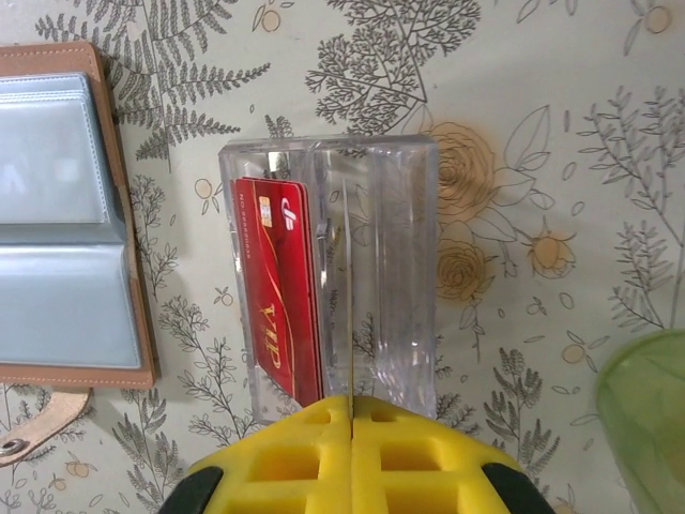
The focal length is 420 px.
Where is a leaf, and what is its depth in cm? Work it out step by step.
Location: (529, 138)
Edge pixels: (506, 162), (549, 119)
Size in the image = sqrt((549 - 506)^2 + (162 - 119)^2) = 61 px
Actual size ≈ 2.2 cm
Distance from the camera = focal length * actual size / size in the image = 420 * 2.2 / 61 = 15.1 cm
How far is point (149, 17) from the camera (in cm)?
16.7
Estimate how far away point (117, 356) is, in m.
0.203
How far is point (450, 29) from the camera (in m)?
0.155
